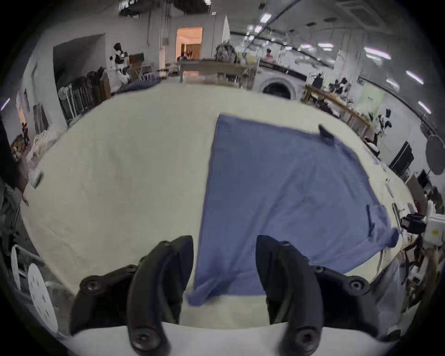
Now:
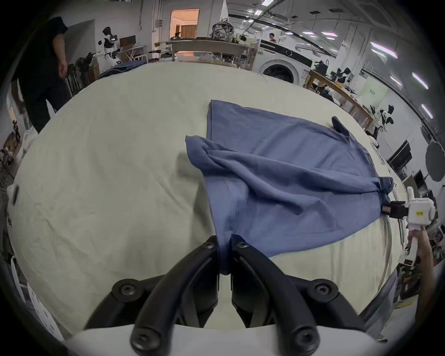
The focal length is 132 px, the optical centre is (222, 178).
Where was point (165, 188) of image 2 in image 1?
[189, 167]
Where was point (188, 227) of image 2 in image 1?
[204, 188]
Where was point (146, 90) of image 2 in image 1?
[167, 106]
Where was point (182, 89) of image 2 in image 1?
[195, 107]
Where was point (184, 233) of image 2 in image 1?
[201, 191]
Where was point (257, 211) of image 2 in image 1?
[248, 182]
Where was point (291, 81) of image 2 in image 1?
[289, 96]
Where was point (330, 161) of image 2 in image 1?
[311, 156]
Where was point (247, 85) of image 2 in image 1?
[245, 103]
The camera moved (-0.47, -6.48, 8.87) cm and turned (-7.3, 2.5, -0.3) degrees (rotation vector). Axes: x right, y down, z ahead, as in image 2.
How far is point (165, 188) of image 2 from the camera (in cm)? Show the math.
In image 1: (189, 167)
Lens distortion: small
With the camera's turn undone = (189, 167) rotated by (7.3, -2.5, 0.3) degrees = (182, 149)
Parallax in y = 149 - 188 = -39 px
Pixels from centre = 149 - 178 = -29 px
Depth = (focal length * move down - pixels from centre * move ahead) / parallax = (132 * (-6.48) - (-29) * 8.87) / (-39) = (-855.36 - (-257.23)) / (-39) = -598.13 / (-39) = 15.3 cm
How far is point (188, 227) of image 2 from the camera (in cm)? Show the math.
In image 1: (204, 188)
Lens distortion: small
With the camera's turn undone = (204, 188) rotated by (7.3, -2.5, 0.3) degrees = (198, 171)
Parallax in y = 171 - 227 = -56 px
Pixels from centre = 171 - 178 = -7 px
Depth = (focal length * move down - pixels from centre * move ahead) / parallax = (132 * (-6.48) - (-7) * 8.87) / (-56) = (-855.36 - (-62.09)) / (-56) = -793.27 / (-56) = 14.2 cm
